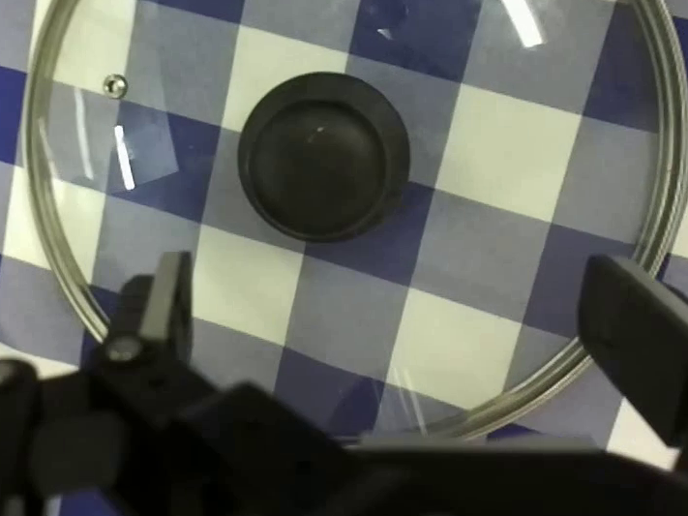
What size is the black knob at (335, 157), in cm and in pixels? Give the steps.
Physical size ≈ 5.7 cm
Endpoints: (238, 157), (409, 157)
Size in pixels = 409 - 238 = 171 px
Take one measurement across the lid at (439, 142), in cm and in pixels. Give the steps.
Physical size ≈ 25.0 cm
Endpoints: (26, 142), (686, 142)
Size in pixels = 686 - 26 = 660 px
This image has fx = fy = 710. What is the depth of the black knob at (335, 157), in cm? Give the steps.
Depth = focal length · physical size / size in pixels = 710 · 5.7 / 171 = 23.7 cm
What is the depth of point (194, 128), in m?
0.287
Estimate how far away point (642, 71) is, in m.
0.248
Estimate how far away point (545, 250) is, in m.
0.266
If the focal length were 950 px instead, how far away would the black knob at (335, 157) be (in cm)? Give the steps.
Depth = focal length · physical size / size in pixels = 950 · 5.7 / 171 = 31.7 cm
